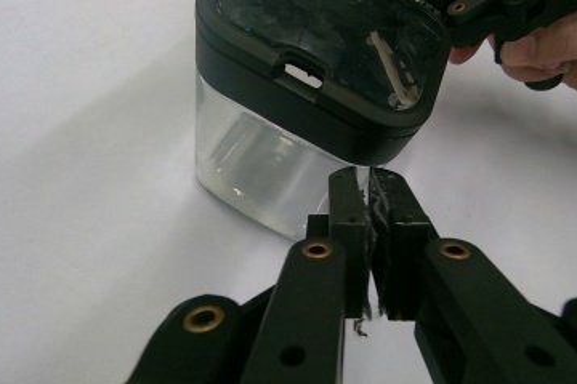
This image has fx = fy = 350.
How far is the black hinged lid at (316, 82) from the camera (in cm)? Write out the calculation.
Physical span ≈ 7.0 cm
Edge pixels: (207, 82), (439, 82)
Apparent span = 439 − 207 = 232 px
Depth = focal length × physical span / apparent span = 350 × 7.0 / 232 = 10.6 cm
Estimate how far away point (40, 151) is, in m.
0.145
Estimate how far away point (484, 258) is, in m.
0.069
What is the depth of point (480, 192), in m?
0.216
